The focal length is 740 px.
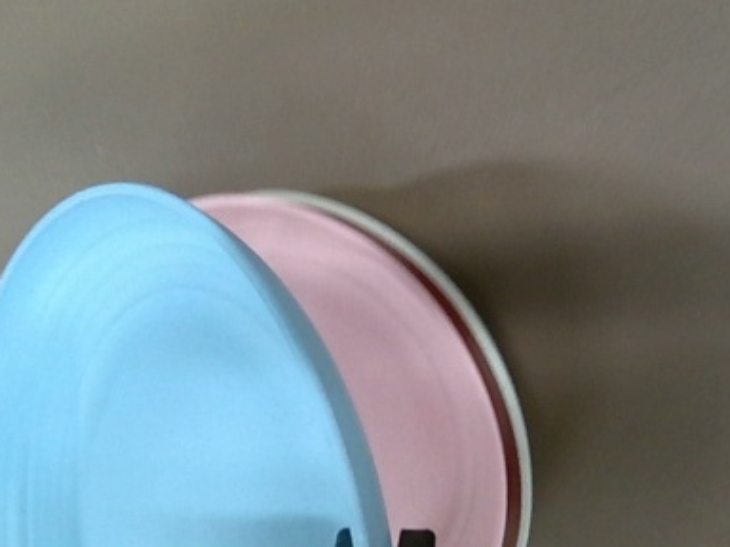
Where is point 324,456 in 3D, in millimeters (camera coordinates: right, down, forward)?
(-10, 45, 180)

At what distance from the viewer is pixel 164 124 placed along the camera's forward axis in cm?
32.5

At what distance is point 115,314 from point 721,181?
0.598ft

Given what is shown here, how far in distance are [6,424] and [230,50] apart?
160mm

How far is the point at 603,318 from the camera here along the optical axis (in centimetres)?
23.7

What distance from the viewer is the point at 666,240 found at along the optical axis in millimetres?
222

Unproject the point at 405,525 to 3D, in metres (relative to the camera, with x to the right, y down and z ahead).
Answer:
(0.015, 0.089, 0.257)

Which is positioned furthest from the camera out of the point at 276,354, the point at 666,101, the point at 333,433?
the point at 666,101

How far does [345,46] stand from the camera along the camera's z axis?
27.2 centimetres

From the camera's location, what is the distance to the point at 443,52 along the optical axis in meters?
0.253

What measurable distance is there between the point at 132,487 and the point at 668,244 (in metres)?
0.179

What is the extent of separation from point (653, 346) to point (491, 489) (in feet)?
0.231

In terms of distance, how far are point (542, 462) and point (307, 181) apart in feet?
0.455

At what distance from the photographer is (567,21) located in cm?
22.8

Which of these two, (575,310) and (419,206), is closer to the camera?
(575,310)

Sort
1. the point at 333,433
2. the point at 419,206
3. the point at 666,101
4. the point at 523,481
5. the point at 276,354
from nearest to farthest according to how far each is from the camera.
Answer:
the point at 333,433
the point at 276,354
the point at 666,101
the point at 523,481
the point at 419,206

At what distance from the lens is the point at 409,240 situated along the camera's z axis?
10.69 inches

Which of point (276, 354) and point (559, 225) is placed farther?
point (559, 225)

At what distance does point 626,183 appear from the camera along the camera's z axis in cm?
22.7

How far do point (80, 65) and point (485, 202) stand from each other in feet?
0.673

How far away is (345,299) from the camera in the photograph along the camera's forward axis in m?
0.255

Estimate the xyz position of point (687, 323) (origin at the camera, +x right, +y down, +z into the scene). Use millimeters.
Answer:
(102, 16, 223)
